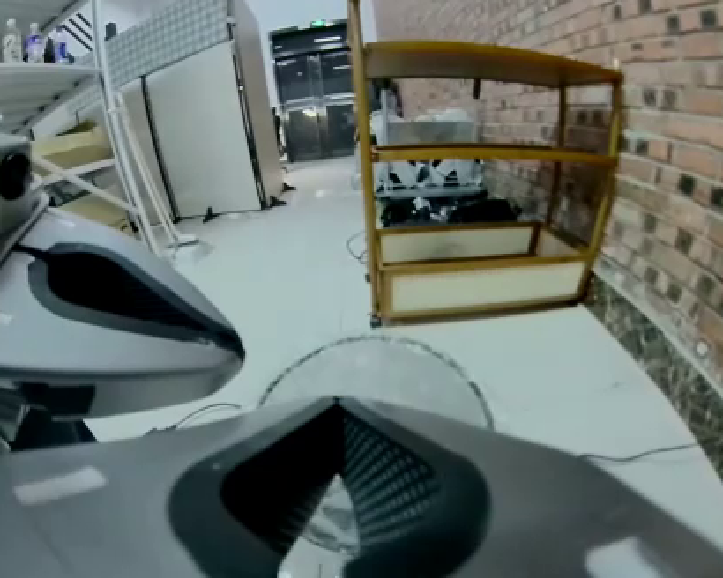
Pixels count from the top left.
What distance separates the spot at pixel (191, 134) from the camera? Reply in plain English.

Estimated at 159.1 centimetres.

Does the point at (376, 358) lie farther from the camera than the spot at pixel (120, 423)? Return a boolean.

False

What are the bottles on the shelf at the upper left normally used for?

Holding drinks or other liquids

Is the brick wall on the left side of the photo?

No, it's on the right side.

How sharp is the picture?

The picture is somewhat soft and blurry, with little fine detail.

